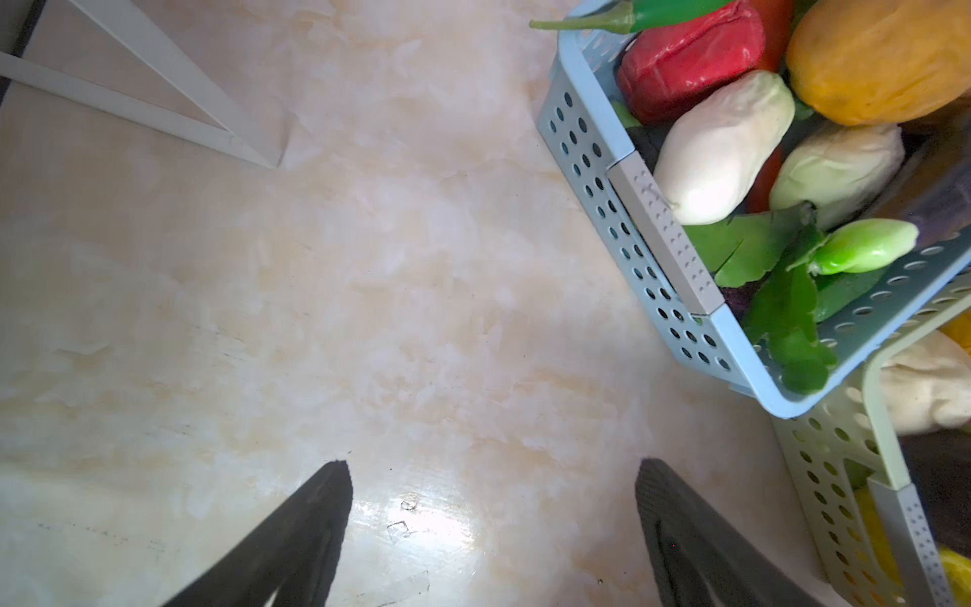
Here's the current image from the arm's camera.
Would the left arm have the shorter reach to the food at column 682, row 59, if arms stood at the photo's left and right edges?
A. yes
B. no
B
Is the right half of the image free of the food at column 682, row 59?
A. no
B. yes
A
